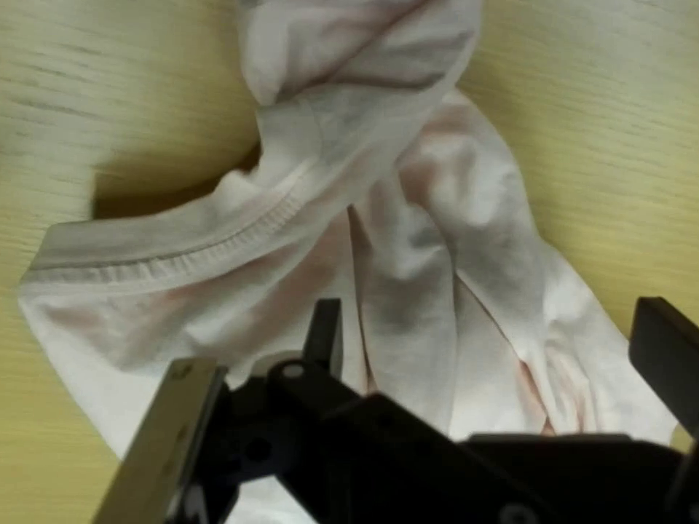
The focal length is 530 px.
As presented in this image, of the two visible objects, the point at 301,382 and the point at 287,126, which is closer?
the point at 301,382

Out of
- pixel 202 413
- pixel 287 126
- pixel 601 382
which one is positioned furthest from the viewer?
pixel 601 382

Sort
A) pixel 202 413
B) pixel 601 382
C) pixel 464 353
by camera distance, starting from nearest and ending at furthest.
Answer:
1. pixel 202 413
2. pixel 464 353
3. pixel 601 382

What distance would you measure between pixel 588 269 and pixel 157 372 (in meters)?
0.20

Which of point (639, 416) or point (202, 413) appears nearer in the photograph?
point (202, 413)

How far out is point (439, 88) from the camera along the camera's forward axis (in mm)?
187

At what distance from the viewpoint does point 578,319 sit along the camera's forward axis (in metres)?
0.24

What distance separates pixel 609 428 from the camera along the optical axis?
24.3cm

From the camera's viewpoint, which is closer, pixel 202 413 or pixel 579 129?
pixel 202 413

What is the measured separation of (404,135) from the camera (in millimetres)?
193

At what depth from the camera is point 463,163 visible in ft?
0.69

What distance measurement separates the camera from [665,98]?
21.8 cm

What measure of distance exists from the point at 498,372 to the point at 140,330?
0.13m

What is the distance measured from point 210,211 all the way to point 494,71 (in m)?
0.12

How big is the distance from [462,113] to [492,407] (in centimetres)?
11.6

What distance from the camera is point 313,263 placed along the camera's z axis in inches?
8.05

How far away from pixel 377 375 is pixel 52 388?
0.17 meters

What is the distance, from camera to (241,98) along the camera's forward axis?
0.20 metres

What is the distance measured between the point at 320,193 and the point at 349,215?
2.0 centimetres

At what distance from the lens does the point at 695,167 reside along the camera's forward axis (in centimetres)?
23.7

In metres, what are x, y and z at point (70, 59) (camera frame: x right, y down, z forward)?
(-0.095, -0.070, 0.193)

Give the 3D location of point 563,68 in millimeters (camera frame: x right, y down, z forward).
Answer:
(86, -78, 208)

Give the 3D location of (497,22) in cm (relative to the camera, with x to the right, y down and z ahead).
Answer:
(5.6, -9.0, 19.7)
